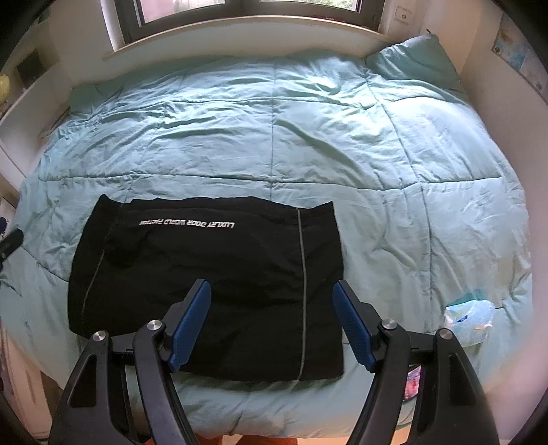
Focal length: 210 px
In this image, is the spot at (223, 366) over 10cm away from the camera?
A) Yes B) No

A

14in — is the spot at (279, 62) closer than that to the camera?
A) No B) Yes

A

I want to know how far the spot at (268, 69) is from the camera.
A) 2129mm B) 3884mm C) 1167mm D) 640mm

D

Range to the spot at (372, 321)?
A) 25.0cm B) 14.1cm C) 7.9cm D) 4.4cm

C

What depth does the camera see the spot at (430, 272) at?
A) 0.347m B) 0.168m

A

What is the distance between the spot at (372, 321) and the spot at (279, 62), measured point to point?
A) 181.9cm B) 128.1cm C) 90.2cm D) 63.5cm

C

